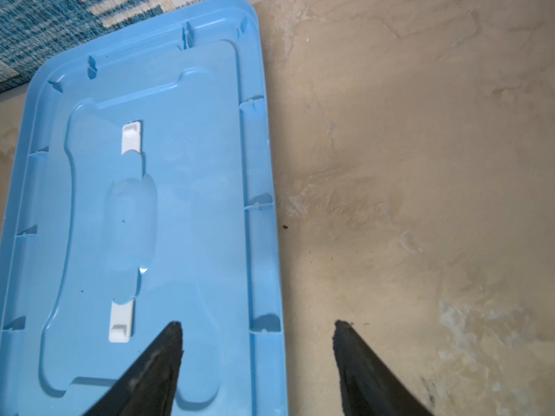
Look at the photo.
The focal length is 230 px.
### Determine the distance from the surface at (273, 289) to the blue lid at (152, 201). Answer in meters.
0.115

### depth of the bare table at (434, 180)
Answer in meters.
0.154

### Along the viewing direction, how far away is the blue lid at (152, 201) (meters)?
0.180

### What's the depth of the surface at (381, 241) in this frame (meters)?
0.153

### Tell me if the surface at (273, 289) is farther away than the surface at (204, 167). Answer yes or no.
no

